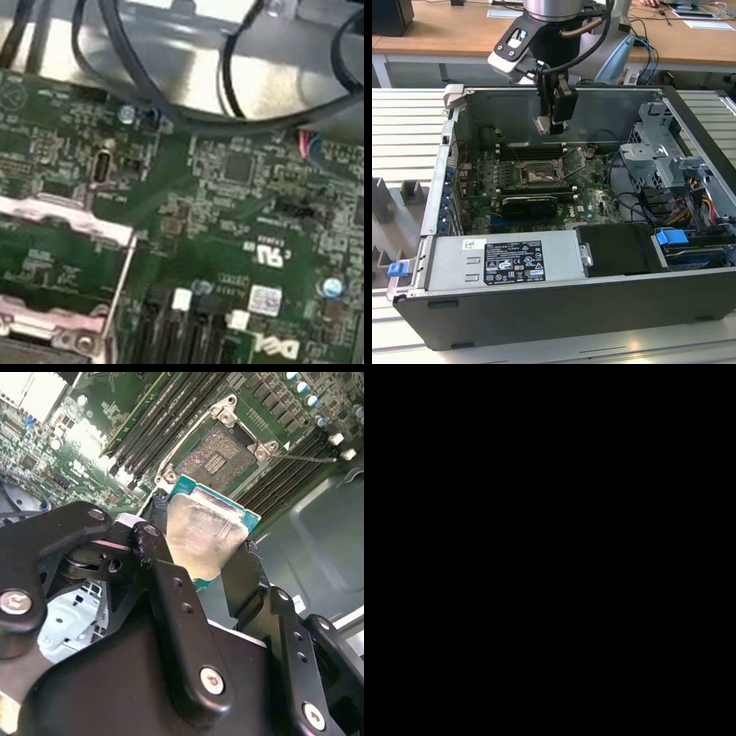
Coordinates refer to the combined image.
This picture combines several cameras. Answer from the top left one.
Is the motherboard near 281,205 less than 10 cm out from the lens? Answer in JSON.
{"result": false}

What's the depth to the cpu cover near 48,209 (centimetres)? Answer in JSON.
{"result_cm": 30.1}

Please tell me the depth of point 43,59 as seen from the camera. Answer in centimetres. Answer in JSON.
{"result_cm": 32.4}

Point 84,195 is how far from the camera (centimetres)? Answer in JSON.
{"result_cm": 30.5}

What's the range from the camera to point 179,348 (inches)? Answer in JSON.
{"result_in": 11.8}

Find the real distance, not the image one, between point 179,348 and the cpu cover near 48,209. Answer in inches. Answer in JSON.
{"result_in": 3.2}

